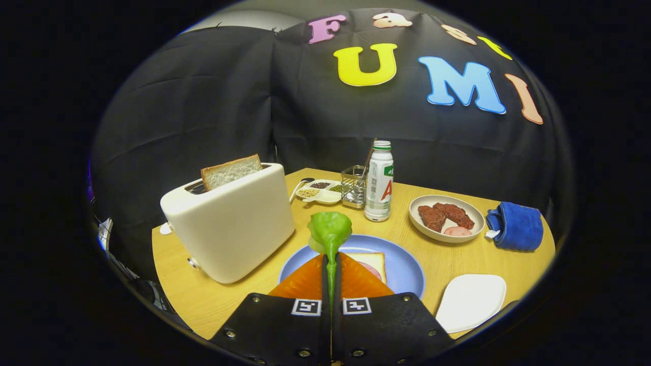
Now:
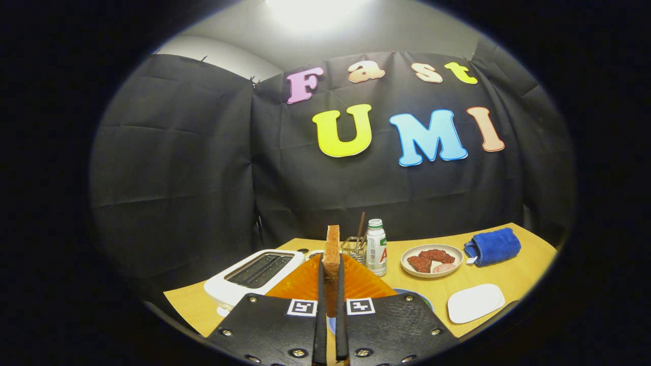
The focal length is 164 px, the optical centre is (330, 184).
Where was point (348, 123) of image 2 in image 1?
[371, 57]
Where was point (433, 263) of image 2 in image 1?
[447, 222]
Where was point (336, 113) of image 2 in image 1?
[359, 48]
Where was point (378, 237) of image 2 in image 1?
[383, 163]
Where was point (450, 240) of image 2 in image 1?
[472, 201]
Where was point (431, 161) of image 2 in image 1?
[465, 105]
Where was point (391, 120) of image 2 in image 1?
[420, 59]
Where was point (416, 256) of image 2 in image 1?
[429, 207]
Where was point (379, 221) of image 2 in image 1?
[387, 143]
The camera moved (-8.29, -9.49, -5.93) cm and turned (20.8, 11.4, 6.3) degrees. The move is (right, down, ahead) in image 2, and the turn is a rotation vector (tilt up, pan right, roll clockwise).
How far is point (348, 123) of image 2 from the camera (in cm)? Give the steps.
In image 1: (371, 57)
Lens distortion: too large to triangulate
Estimated depth: about 75.6 cm
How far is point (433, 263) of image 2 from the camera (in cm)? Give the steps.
In image 1: (447, 222)
Lens distortion: too large to triangulate
Estimated depth: about 37.5 cm
